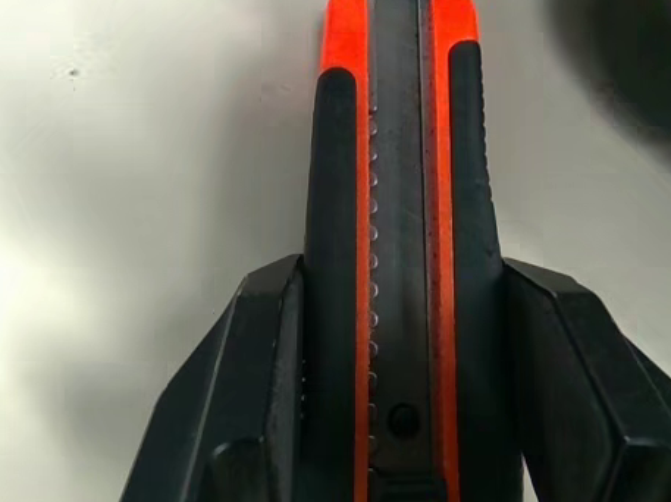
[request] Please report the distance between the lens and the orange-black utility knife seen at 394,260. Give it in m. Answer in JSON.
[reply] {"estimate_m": 0.092}
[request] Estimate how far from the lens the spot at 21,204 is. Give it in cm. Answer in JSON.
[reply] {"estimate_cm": 10.7}
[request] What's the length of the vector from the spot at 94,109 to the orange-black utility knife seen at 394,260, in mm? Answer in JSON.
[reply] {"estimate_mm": 66}
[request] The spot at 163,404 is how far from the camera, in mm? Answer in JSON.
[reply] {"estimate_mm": 65}
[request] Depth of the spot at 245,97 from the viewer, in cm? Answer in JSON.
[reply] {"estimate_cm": 11.1}
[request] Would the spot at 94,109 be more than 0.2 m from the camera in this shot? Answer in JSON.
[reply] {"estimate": false}
